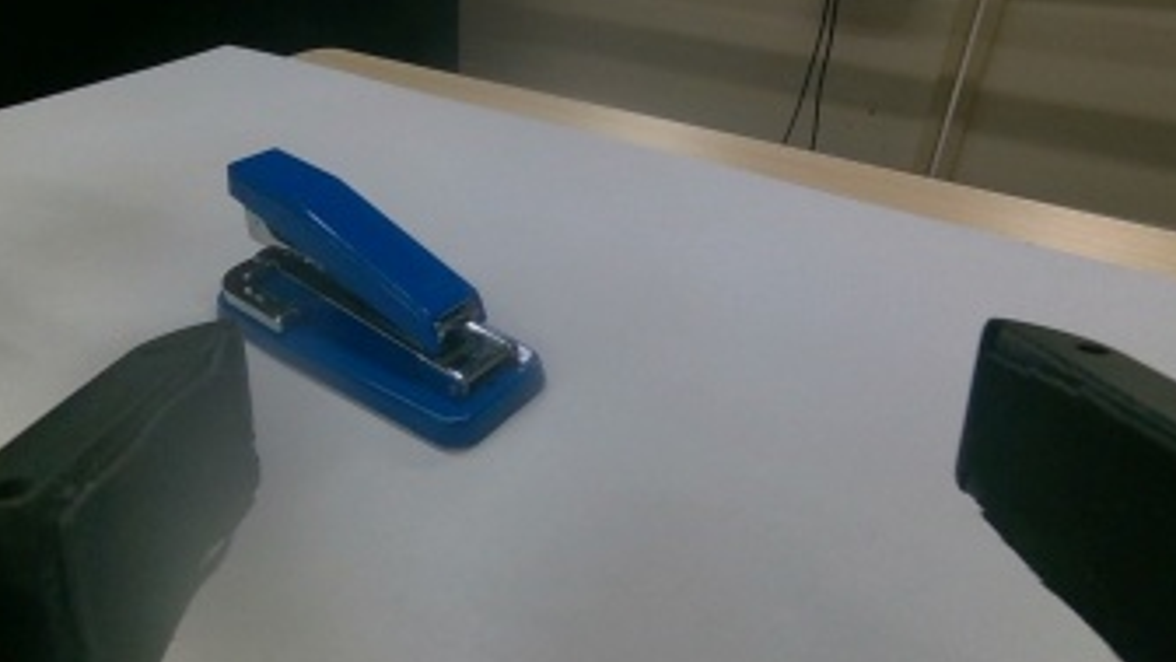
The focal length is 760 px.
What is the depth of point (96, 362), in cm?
27.9
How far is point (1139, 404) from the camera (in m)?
0.06
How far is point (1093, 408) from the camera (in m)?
0.06
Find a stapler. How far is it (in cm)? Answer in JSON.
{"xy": [348, 302], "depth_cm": 26.7}
